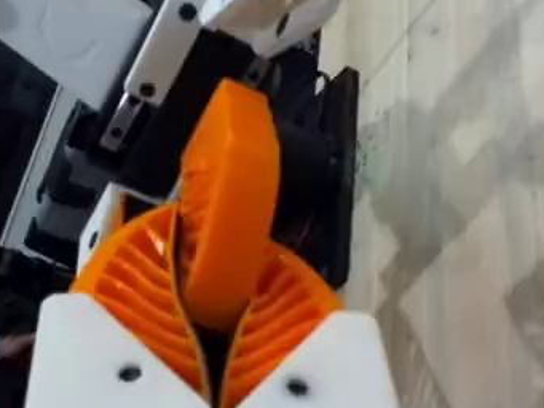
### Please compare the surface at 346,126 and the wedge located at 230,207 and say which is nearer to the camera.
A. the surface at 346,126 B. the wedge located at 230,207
B

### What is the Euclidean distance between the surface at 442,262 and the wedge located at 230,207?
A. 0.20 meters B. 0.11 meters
A

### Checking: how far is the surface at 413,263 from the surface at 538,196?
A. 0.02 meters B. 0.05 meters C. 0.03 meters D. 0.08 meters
D

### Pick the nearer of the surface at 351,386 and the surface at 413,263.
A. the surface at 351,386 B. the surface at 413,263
A

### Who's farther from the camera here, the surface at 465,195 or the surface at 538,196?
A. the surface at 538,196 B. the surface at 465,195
B

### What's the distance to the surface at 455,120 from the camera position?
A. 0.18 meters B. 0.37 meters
B

